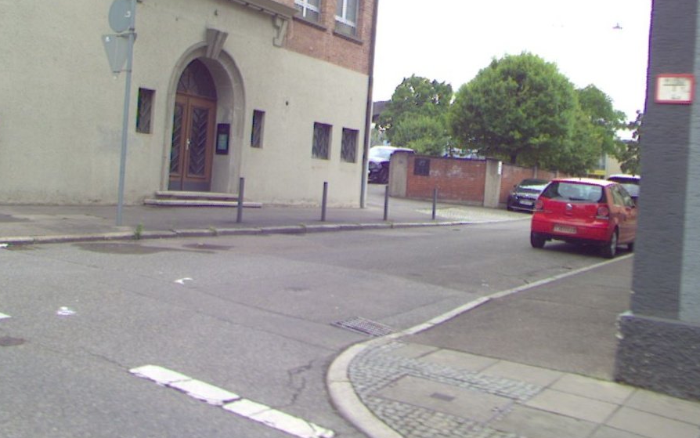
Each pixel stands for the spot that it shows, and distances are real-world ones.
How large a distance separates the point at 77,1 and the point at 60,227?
4829 millimetres

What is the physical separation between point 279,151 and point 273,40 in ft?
9.04

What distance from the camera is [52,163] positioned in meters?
14.2

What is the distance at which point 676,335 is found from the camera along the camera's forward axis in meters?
5.43

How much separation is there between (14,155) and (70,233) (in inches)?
119

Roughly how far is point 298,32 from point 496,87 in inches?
710

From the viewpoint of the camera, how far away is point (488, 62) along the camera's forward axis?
1509 inches

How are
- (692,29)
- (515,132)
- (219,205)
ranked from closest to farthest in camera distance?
(692,29)
(219,205)
(515,132)

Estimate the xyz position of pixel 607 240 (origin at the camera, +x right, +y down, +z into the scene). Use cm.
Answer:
(489, 37, 1470)

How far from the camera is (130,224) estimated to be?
42.5ft

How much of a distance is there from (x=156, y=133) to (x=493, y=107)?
903 inches

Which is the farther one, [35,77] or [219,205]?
[219,205]

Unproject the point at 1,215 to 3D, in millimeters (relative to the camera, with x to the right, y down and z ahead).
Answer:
(-5571, -68, 12349)

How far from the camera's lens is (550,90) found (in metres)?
35.9

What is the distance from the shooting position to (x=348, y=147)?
23.3 metres

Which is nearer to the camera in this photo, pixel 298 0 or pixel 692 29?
pixel 692 29

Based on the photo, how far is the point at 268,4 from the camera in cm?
1863

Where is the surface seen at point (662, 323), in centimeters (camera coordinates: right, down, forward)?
(218, 70, 546)

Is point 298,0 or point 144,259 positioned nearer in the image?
point 144,259

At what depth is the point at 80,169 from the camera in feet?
48.2

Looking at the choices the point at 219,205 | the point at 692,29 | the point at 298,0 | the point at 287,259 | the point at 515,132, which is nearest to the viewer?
the point at 692,29

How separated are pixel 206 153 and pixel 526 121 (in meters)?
20.1

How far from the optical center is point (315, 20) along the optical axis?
21.7m
